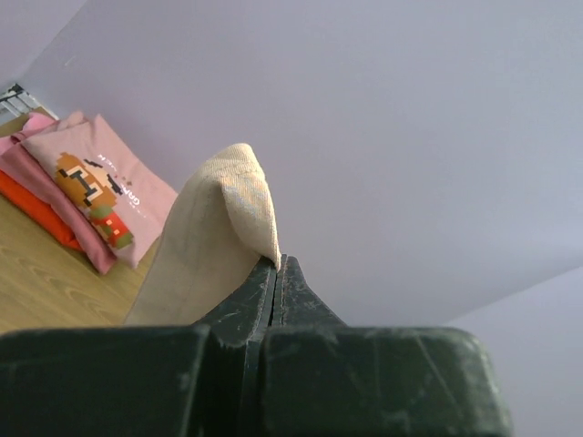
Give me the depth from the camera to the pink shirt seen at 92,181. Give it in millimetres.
Approximately 569 mm.

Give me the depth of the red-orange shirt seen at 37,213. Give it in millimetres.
Approximately 567 mm.

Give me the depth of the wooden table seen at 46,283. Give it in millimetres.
Approximately 539 mm.

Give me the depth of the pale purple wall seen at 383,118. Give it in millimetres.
Approximately 729 mm.

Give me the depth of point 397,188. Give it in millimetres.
Approximately 825 mm.

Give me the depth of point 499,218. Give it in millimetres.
Approximately 866 mm.

